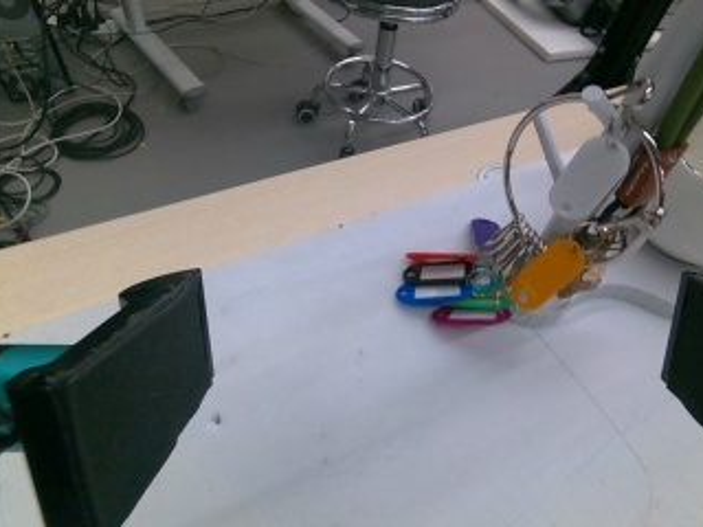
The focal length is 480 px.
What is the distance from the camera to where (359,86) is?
1.35 metres

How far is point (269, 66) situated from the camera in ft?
5.19

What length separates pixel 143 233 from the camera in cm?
33.4

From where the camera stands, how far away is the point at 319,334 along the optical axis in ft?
0.93

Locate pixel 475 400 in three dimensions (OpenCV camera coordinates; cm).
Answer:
(7.0, 7.8, 26.5)

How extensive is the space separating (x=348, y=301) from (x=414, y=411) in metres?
0.08

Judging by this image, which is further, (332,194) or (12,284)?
(332,194)

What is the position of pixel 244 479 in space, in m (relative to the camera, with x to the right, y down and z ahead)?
(-0.050, 0.103, 0.232)

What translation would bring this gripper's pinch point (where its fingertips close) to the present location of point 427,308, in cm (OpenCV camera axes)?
(3.0, 2.1, 18.8)

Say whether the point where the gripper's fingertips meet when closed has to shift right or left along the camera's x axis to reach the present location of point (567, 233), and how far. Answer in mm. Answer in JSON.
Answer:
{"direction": "right", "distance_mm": 96}

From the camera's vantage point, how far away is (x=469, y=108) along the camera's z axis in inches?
61.15

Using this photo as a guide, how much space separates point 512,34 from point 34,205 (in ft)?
5.86

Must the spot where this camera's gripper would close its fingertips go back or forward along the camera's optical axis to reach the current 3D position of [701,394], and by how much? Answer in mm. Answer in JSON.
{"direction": "back", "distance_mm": 32}

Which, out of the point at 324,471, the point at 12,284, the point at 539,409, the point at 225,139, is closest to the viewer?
the point at 324,471

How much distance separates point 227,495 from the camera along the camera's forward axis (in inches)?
8.94

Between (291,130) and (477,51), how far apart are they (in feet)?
2.89

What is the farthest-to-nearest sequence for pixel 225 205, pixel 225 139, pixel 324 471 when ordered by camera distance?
pixel 225 139
pixel 225 205
pixel 324 471

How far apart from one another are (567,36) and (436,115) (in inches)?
33.41

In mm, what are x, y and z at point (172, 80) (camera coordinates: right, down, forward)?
(-502, -518, 1384)

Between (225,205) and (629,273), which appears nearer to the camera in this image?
(629,273)

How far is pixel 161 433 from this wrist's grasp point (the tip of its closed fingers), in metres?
0.06

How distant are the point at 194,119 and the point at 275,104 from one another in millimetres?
241

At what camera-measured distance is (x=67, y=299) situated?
0.29 meters

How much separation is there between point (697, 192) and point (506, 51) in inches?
70.36

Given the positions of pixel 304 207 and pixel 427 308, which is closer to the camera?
pixel 427 308

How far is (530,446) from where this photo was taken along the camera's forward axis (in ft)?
0.82

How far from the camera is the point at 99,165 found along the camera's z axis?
1.24 meters
